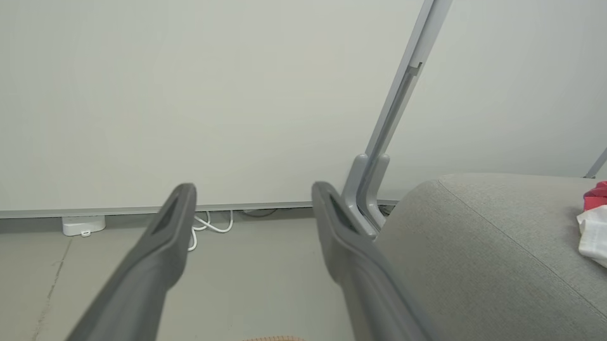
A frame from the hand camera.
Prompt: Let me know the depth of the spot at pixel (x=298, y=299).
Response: The camera is 705 mm from the spot at pixel (x=298, y=299).

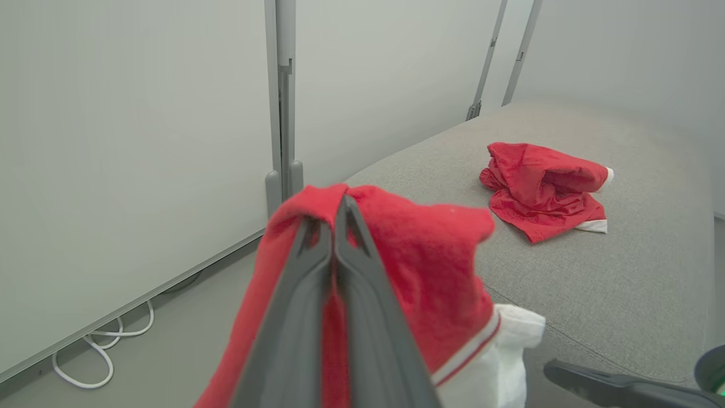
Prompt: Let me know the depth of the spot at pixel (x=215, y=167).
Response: The camera is 671 mm from the spot at pixel (x=215, y=167).

